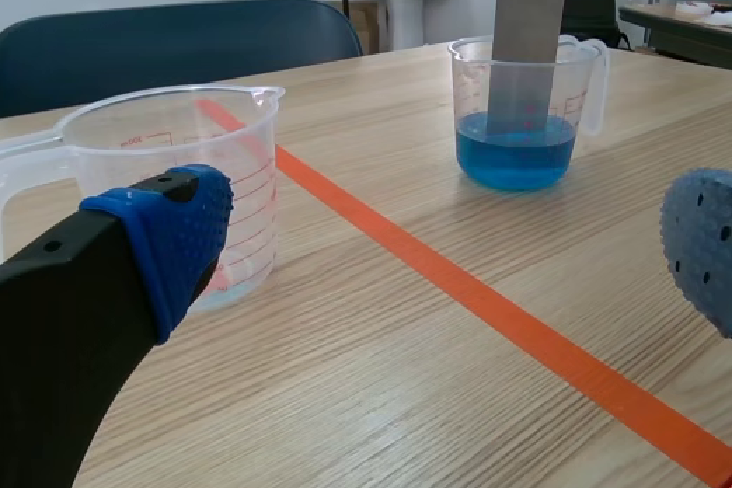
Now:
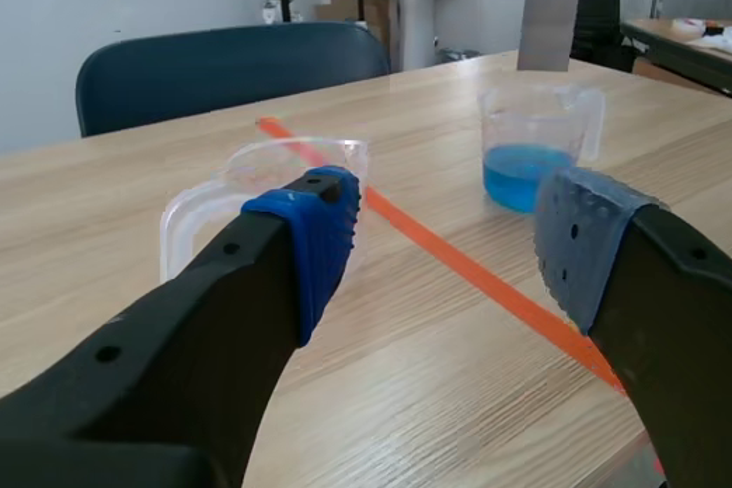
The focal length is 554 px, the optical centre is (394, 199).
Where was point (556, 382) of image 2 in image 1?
[552, 430]
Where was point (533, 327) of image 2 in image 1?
[518, 343]
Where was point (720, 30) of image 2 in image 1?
[731, 7]
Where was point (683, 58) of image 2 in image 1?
[691, 38]
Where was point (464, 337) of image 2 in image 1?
[415, 360]
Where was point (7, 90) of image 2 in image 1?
out of view
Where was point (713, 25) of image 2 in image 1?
[721, 6]
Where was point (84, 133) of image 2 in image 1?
out of view
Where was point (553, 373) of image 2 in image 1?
[547, 416]
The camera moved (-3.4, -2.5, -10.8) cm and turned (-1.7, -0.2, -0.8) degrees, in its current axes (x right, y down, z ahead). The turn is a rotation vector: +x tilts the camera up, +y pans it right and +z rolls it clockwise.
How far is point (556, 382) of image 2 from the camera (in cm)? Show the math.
In image 1: (552, 430)
Lens distortion: small
With the camera's turn undone = (552, 430) rotated by (1.7, 0.2, 0.8) degrees = (549, 413)
Shift in y = 413 - 382 = 31 px
Pixels from centre = 413 - 199 = 214 px
Depth = (focal length * move down - pixels from centre * move ahead) / shift = (554 * (-2.5) - 214 * (-10.8)) / 31 = (-1385 - (-2311.2)) / 31 = 926.2 / 31 = 29.9 cm
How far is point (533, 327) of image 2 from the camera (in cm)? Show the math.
In image 1: (518, 343)
Lens distortion: small
With the camera's turn undone = (518, 343) rotated by (1.7, 0.2, 0.8) degrees = (517, 327)
Shift in x = 517 - 533 = -16 px
Pixels from centre = 517 - 394 = 123 px
Depth = (focal length * move right - pixels from centre * move ahead) / shift = (554 * (-3.4) - 123 * (-10.8)) / (-16) = (-1883.6 - (-1328.4)) / (-16) = -555.2 / (-16) = 34.7 cm
